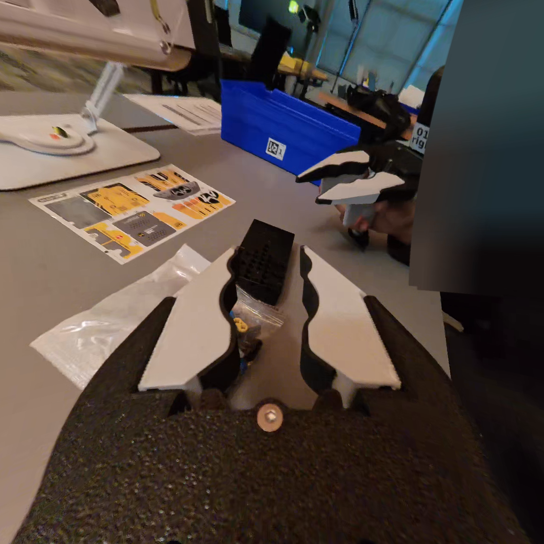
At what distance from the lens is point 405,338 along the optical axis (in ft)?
0.249

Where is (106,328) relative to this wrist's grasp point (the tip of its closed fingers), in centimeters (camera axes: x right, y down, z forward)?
(-12.5, 5.7, 2.0)

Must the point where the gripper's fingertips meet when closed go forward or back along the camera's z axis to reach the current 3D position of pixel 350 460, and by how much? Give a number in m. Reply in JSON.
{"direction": "back", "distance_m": 0.107}

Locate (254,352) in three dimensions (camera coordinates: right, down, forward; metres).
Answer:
(-0.015, 0.067, 0.191)

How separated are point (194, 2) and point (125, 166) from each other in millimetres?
235

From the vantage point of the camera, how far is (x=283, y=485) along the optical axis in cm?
4.2

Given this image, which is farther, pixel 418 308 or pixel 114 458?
pixel 418 308

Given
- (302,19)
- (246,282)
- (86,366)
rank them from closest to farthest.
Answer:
(86,366), (246,282), (302,19)

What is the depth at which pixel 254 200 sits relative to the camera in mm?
373

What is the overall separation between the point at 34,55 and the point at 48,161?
3.930m

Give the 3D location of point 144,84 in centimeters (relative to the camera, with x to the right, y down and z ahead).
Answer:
(-162.7, -239.7, 291.0)

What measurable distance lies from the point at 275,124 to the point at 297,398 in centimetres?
47.7

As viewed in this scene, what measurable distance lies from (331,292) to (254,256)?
0.508 feet

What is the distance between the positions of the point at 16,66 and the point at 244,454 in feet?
12.465

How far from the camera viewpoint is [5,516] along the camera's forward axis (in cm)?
10.5

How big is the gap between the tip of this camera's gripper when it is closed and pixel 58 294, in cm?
17.3

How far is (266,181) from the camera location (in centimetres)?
43.9

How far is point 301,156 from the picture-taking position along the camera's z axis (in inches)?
18.60

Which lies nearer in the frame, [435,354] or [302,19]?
[435,354]

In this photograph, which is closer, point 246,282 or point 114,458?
point 114,458

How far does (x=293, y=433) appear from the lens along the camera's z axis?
0.049m

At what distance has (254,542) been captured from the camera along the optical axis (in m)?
0.037

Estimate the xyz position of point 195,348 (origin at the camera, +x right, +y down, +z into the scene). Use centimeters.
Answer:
(-2.4, 2.4, 7.2)

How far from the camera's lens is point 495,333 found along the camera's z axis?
275 mm

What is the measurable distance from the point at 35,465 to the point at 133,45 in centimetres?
36.2

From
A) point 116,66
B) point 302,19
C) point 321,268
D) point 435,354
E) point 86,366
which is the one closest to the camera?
point 321,268

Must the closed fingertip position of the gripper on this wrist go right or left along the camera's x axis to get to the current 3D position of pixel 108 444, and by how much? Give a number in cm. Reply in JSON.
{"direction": "left", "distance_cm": 3.6}
